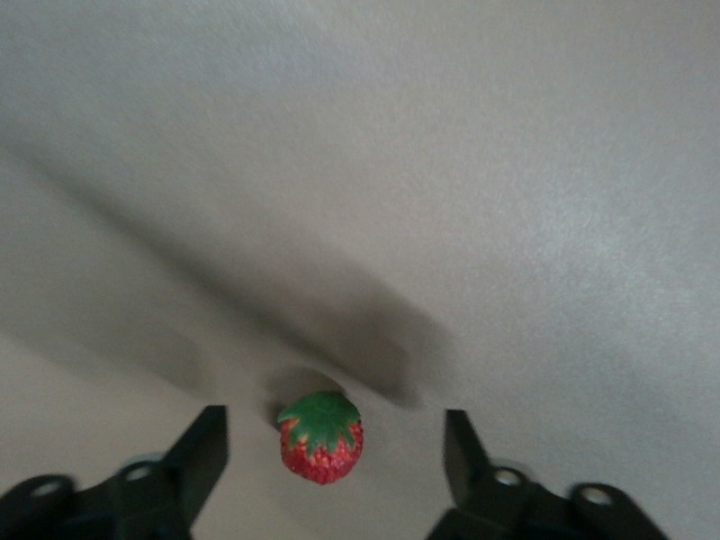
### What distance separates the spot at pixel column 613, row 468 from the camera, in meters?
Roughly 0.174 m

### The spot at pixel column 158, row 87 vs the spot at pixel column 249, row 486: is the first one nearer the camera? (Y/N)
Y

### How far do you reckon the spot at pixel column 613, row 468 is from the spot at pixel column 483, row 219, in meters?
Roughly 0.116 m

